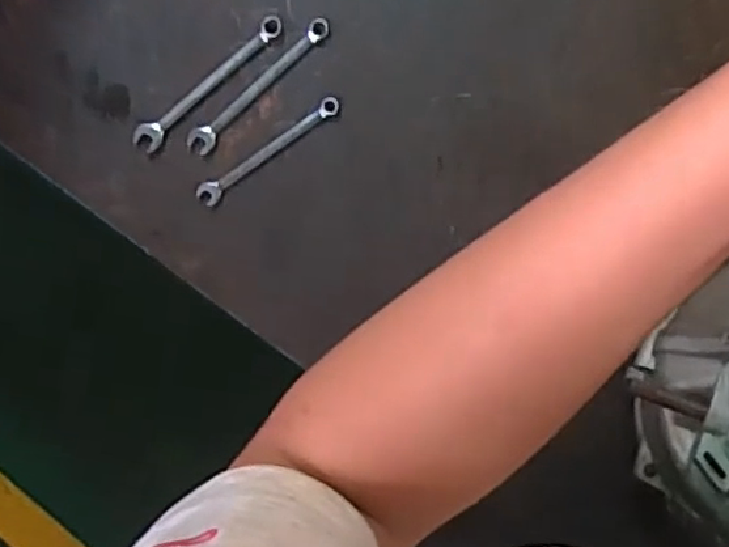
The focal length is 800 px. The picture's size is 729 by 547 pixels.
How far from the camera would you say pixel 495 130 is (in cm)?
74.4

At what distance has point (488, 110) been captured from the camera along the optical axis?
74.6cm

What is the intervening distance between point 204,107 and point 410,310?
0.54 meters

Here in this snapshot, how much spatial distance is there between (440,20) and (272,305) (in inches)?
12.11

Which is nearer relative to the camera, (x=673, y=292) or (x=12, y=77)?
(x=673, y=292)

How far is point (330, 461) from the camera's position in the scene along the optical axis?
0.908 feet

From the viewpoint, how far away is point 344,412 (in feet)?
0.92

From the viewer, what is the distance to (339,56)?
0.75m

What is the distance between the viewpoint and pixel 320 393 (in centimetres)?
28.7

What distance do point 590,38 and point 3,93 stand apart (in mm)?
555

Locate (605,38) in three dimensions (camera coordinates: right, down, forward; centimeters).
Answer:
(22.0, -21.5, 72.9)

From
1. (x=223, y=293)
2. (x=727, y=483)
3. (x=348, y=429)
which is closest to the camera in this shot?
(x=348, y=429)

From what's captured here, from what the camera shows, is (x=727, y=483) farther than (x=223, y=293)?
No

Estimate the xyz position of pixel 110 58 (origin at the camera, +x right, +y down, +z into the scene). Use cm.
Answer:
(-24.3, -20.6, 77.4)

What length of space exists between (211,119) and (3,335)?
2.651ft

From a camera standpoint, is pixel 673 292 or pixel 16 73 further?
pixel 16 73

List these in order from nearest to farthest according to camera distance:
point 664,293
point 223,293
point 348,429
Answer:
point 664,293 < point 348,429 < point 223,293

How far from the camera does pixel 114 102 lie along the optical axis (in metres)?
0.77

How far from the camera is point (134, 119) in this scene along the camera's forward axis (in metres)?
0.76

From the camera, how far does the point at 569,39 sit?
73.7 cm

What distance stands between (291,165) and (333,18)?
14.3 centimetres

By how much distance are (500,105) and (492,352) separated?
52.4 cm

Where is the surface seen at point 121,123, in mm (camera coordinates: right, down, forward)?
(-230, -142, 764)
